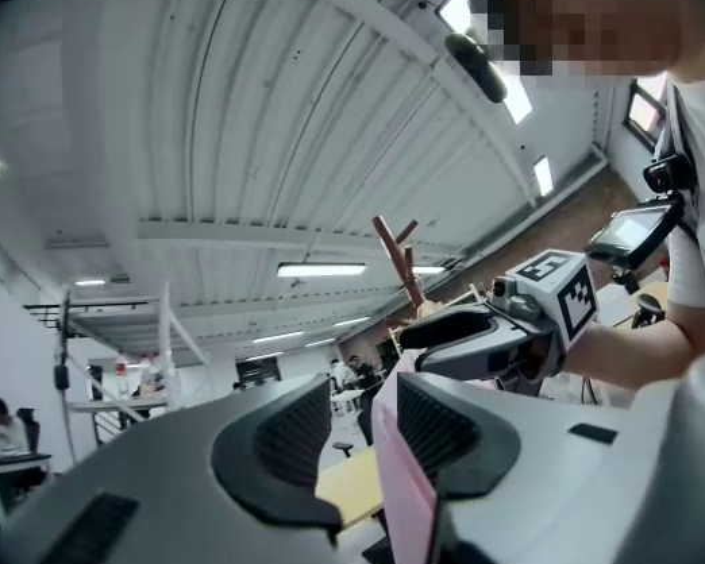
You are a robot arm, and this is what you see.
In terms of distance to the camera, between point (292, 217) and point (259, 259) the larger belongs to point (259, 259).
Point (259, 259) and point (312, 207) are three feet apart.
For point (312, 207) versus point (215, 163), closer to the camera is point (215, 163).
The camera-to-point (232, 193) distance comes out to five feet.
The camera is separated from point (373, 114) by four feet.
